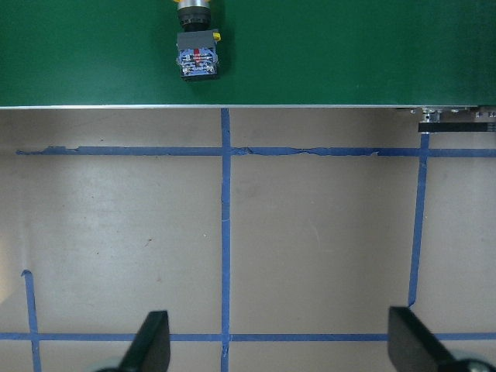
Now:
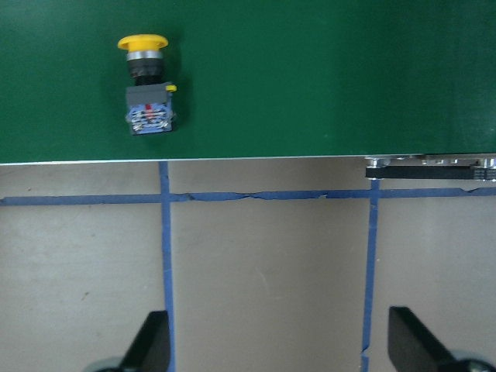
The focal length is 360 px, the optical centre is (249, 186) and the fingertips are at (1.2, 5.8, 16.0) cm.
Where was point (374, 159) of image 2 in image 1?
[430, 111]
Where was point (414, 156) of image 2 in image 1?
[469, 108]
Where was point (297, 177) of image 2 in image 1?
[351, 134]
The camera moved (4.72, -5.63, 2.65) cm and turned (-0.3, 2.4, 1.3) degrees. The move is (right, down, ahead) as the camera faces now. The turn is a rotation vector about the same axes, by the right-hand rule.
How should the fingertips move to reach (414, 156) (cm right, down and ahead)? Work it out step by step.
Match in image 1: (469, 108)
Lens distortion: small
Without the rotation = (469, 108) rotated by (0.3, -2.4, -1.3) degrees = (447, 103)
Parallax in y = 103 - 156 = -53 px
Pixels from centre = 103 - 186 = -83 px
Depth = (focal length * move down - pixels from centre * move ahead) / parallax = (360 * (-5.63) - (-83) * 2.65) / (-53) = (-2026.8 - (-219.95)) / (-53) = -1806.85 / (-53) = 34.1 cm
Right of the camera = (x - centre x) * depth / focal length = (414 - 249) * 34.1 / 360 = 15.6 cm
Down from the camera = (y - centre y) * depth / focal length = (156 - 186) * 34.1 / 360 = -2.8 cm
From the fingertips = (right, down, depth) - fingertips = (15.6, -2.8, 34.1) - (1.2, 5.8, 16.0) = (14.4, -8.6, 18.1) cm
If I closed now, would that point be between the fingertips? no
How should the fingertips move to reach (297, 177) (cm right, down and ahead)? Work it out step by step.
Match in image 1: (351, 134)
Lens distortion: small
Without the rotation = (351, 134) rotated by (0.3, -2.4, -1.3) degrees = (334, 131)
Parallax in y = 131 - 177 = -46 px
Pixels from centre = 131 - 186 = -55 px
Depth = (focal length * move down - pixels from centre * move ahead) / parallax = (360 * (-5.63) - (-55) * 2.65) / (-46) = (-2026.8 - (-145.75)) / (-46) = -1881.05 / (-46) = 40.9 cm
Right of the camera = (x - centre x) * depth / focal length = (297 - 249) * 40.9 / 360 = 5.5 cm
Down from the camera = (y - centre y) * depth / focal length = (177 - 186) * 40.9 / 360 = -1.0 cm
From the fingertips = (right, down, depth) - fingertips = (5.5, -1.0, 40.9) - (1.2, 5.8, 16.0) = (4.3, -6.8, 24.9) cm
If I closed now, would that point be between the fingertips? no
